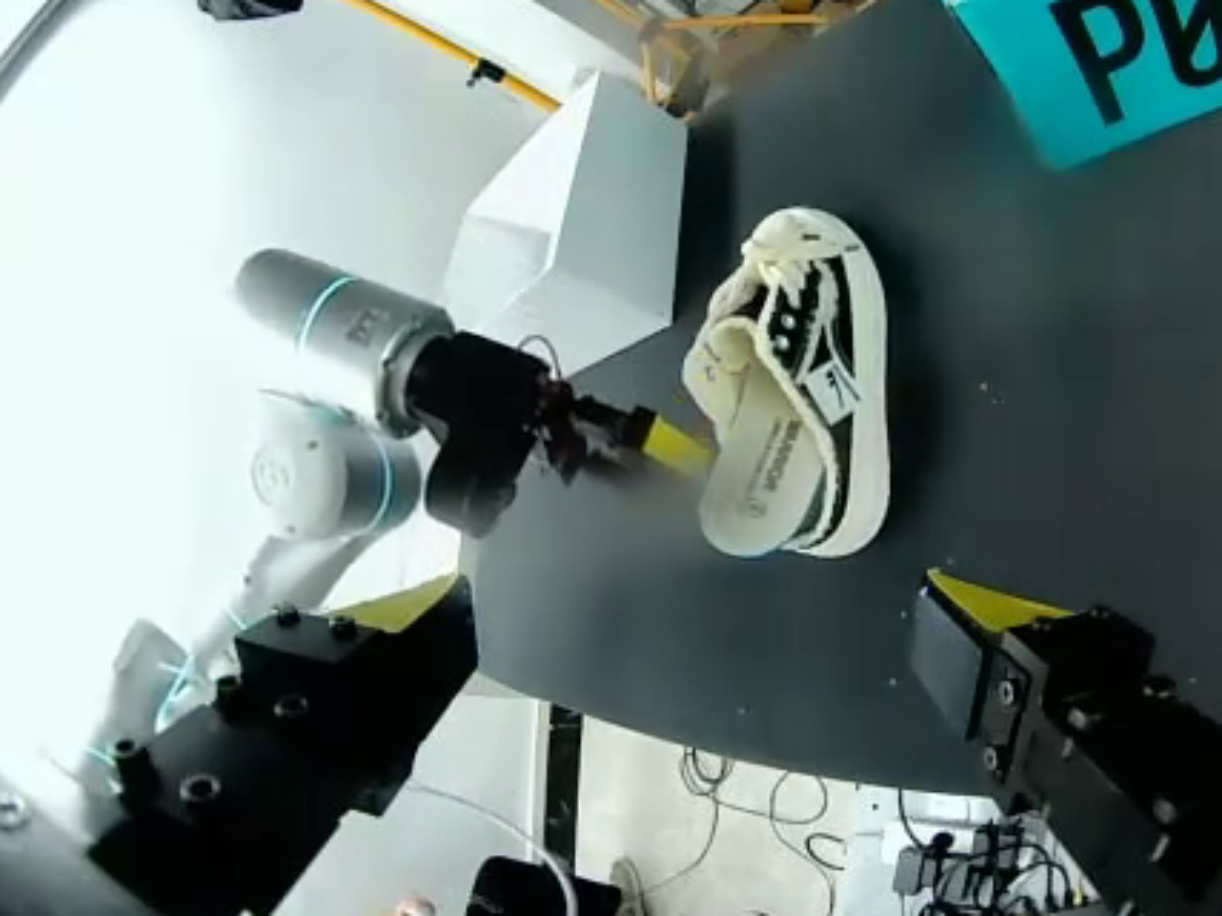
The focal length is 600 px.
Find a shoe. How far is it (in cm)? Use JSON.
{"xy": [794, 396], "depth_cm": 32.2}
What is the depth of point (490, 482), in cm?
34.0
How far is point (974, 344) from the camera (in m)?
0.348
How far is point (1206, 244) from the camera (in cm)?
24.2
